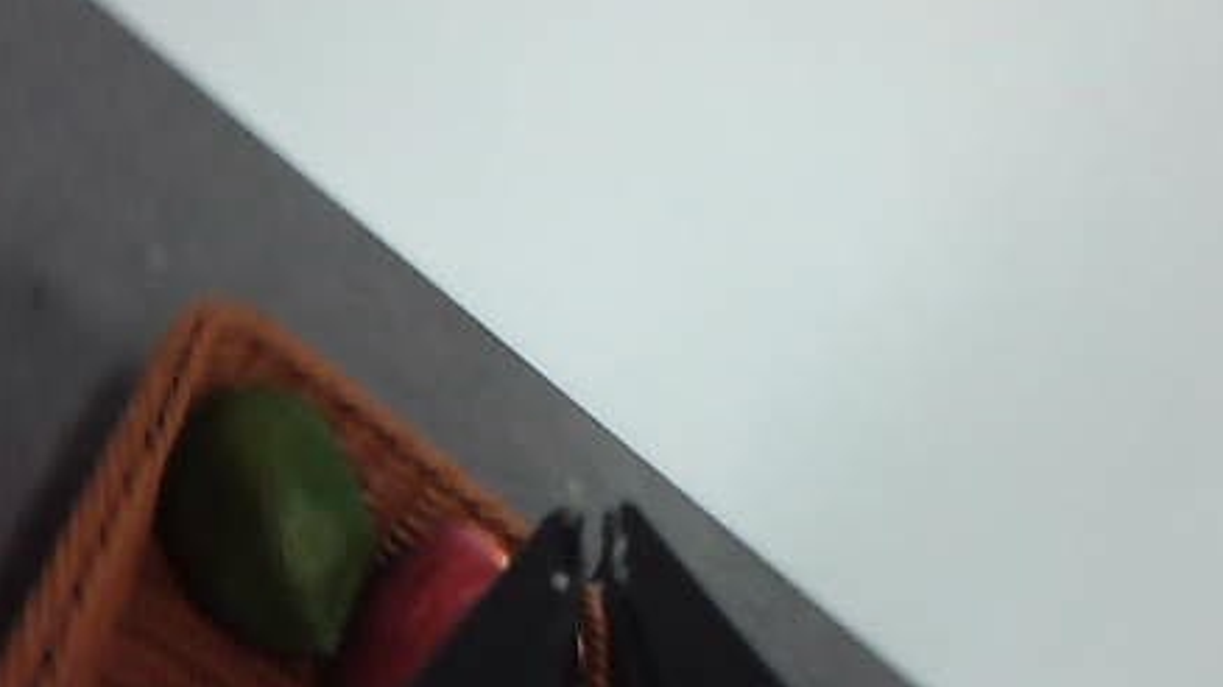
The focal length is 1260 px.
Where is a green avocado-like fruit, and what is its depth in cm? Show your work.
Position in the image: (269, 537)
Edge pixels: (222, 624), (314, 409)
Apparent span = √((314 - 222)² + (624 - 409)²) = 234 px
Physical span ≈ 7.0 cm
Depth = focal length × physical span / apparent span = 1260 × 7.0 / 234 = 37.7 cm
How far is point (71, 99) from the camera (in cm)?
59.6
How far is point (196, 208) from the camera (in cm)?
61.4
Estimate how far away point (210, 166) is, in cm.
66.0
